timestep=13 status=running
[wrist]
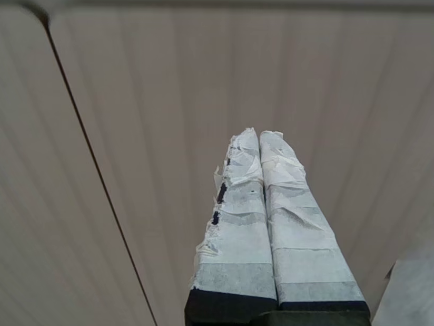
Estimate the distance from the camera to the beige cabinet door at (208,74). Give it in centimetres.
~31 cm.
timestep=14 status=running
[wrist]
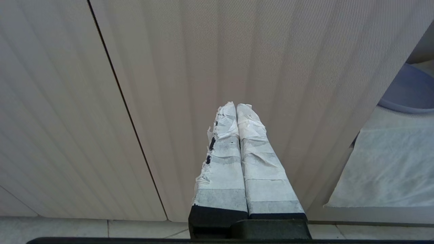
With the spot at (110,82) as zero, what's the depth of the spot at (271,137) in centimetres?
~7 cm.
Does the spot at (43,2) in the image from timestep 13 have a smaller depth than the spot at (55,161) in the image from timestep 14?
Yes.
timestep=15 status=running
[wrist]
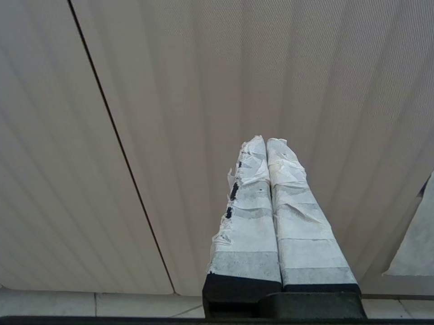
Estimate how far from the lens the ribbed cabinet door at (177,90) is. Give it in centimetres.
~32 cm.
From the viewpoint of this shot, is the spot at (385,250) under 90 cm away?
Yes.
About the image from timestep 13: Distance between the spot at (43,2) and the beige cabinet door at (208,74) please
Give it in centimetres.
~14 cm.
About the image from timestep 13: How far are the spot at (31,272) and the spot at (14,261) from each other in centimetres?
~4 cm.
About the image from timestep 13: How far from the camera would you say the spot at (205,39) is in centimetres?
~29 cm.
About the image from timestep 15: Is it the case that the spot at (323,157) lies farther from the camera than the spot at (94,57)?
Yes.
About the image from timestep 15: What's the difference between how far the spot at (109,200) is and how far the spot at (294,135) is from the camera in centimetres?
~11 cm.
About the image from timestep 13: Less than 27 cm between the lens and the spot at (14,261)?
No.
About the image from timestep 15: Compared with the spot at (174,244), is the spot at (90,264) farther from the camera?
Yes.
